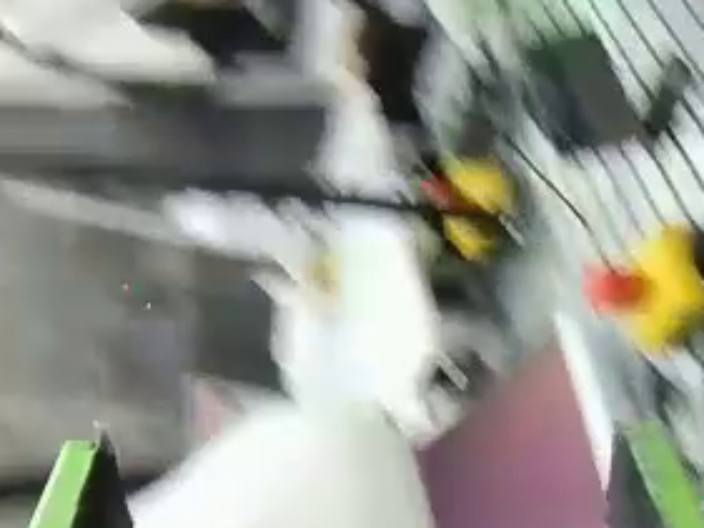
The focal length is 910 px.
What's the depth of the spot at pixel (379, 321) in this frame? A rough figure will do. Tell me briefly.
Answer:
Depth: 1.13 m.
What's the depth of the spot at pixel (680, 514) in this frame? A rough figure will do. Tell me briefly.
Answer:
Depth: 0.11 m.
What's the depth of the spot at pixel (677, 221) in this frame? A rough figure will do. Tell me briefly.
Answer:
Depth: 0.73 m.
